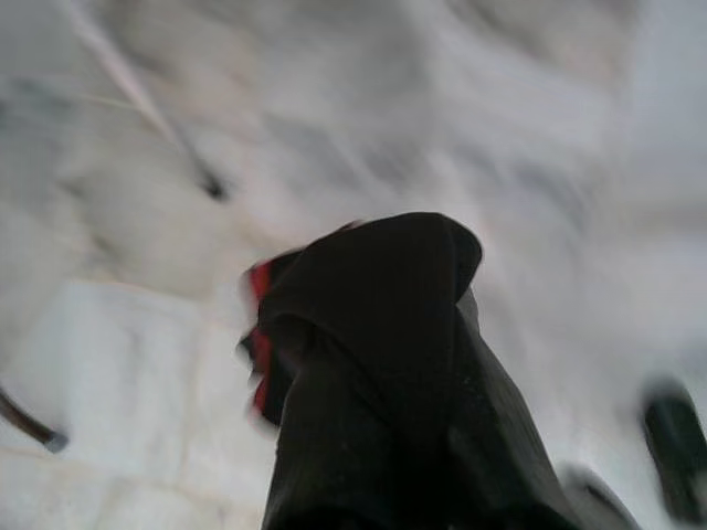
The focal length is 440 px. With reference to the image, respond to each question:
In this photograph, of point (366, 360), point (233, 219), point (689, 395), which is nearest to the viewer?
point (366, 360)

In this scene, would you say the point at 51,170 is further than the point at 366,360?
Yes

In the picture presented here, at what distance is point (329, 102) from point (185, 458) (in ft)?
2.03

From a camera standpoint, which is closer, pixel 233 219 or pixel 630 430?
pixel 630 430

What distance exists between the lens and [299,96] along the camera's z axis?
2.573ft

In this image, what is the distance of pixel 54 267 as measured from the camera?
78.0cm

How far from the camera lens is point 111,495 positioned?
0.66 m

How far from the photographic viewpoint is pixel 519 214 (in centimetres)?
66.9

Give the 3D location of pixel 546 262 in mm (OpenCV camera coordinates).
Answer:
(281, -5, 646)

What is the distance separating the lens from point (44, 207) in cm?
79.9

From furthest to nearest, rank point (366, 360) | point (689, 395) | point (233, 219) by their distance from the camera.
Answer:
point (233, 219), point (689, 395), point (366, 360)

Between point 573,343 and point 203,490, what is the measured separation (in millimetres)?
565

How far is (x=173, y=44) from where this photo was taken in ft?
2.70

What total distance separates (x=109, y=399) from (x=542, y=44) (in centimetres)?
92.4

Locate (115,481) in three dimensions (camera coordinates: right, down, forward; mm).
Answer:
(-354, 323, 663)

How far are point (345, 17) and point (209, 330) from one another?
0.60 meters

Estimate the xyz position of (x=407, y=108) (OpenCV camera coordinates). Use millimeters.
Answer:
(93, -267, 757)

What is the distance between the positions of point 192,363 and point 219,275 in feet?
0.47

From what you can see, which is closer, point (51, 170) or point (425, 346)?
point (425, 346)

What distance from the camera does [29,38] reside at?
854 millimetres

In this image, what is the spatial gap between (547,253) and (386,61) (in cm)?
43.2

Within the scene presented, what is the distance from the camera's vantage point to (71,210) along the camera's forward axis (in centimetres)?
79.4

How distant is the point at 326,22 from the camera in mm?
808
